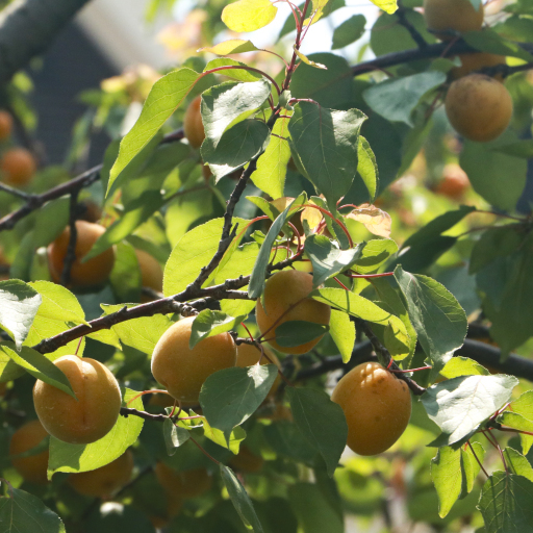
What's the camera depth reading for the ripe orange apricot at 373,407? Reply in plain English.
From where the picture was taken, the ripe orange apricot at 373,407 is about 619 millimetres away.
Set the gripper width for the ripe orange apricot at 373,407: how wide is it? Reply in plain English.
The ripe orange apricot at 373,407 is roughly 36 millimetres across.
